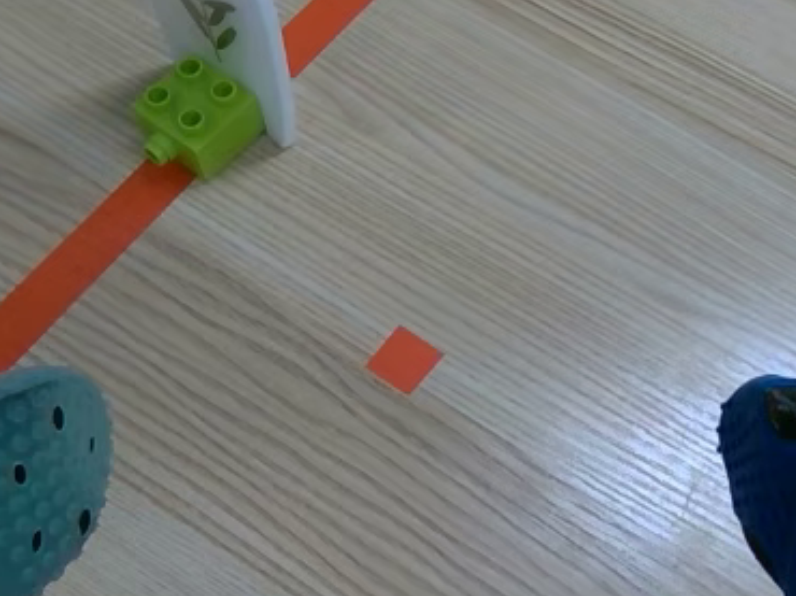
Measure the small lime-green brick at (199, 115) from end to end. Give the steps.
True size ≈ 4.2 cm
Endpoints: (150, 159), (237, 82)
Apparent size = √((237 − 150)² + (159 − 82)²) = 116 px
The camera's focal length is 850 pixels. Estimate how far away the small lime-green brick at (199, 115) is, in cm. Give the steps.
Distance from the camera = focal length × true size / apparent size = 850 × 4.2 / 116 = 30.8 cm
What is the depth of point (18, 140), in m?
0.32
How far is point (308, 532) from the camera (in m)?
0.27
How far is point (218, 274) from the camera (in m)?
0.30
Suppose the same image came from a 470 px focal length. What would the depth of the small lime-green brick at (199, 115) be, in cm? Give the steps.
Distance from the camera = focal length × true size / apparent size = 470 × 4.2 / 116 = 17.0 cm
